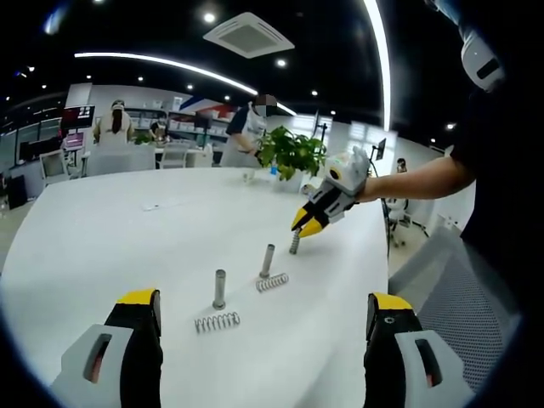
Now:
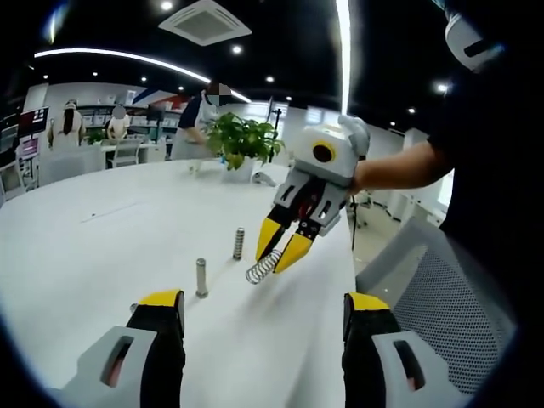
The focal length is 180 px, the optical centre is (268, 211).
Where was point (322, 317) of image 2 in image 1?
[359, 304]
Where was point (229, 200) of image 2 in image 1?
[282, 207]
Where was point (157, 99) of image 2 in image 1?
[203, 107]
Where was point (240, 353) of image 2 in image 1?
[294, 322]
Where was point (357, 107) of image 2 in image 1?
[399, 123]
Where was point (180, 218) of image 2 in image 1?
[240, 217]
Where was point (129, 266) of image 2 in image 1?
[197, 250]
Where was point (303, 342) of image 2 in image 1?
[343, 320]
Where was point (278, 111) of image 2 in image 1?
[324, 126]
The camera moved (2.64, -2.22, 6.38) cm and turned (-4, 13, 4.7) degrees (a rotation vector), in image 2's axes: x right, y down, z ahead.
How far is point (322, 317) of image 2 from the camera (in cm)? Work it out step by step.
Same point in image 1: (359, 304)
Lens distortion: too large to triangulate
Estimated depth ~ 20.5 cm
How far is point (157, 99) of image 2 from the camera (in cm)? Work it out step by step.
Same point in image 1: (203, 107)
Lens distortion: too large to triangulate
Estimated depth ~ 369.4 cm
